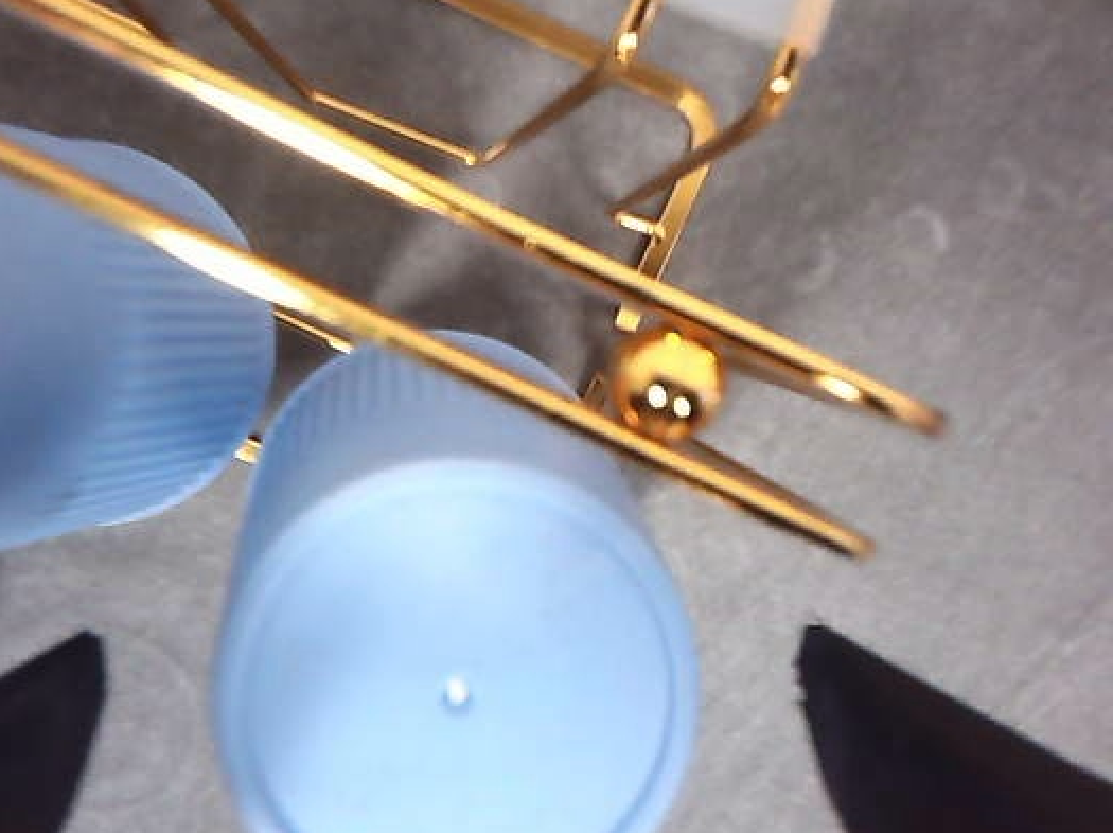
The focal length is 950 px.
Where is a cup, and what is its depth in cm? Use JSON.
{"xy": [456, 677], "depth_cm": 10.9}
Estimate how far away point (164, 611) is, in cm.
26.0
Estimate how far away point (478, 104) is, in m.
0.236
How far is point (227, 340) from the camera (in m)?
0.172
